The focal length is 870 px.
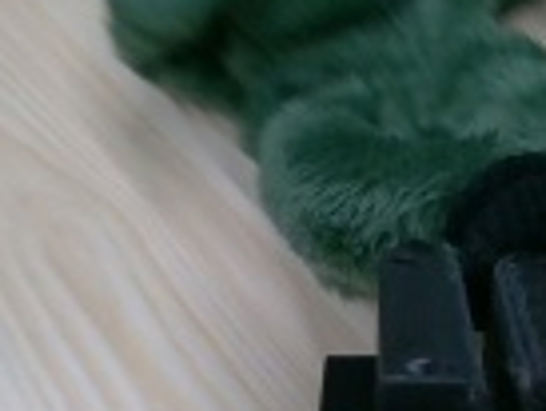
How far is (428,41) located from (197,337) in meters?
0.078

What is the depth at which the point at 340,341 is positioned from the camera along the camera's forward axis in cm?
17.3

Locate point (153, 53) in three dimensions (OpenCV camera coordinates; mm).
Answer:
(-27, -35, 208)

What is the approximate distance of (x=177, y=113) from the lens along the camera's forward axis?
0.223m

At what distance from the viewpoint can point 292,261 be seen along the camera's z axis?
18.8 centimetres

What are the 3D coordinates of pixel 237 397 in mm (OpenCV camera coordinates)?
(-7, 38, 172)

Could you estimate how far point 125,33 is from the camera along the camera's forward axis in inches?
8.21

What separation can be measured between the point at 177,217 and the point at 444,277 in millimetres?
119

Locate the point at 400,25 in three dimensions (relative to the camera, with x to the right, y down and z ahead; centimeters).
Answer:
(2.8, -3.9, 18.7)

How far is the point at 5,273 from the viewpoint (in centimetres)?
20.5

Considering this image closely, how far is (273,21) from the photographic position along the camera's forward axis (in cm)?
19.3

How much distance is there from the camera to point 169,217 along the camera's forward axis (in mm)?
203

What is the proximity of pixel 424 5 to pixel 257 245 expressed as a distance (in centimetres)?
6.4

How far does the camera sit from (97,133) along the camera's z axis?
0.225m

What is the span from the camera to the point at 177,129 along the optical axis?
0.220m

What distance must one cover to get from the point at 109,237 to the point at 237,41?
53 millimetres
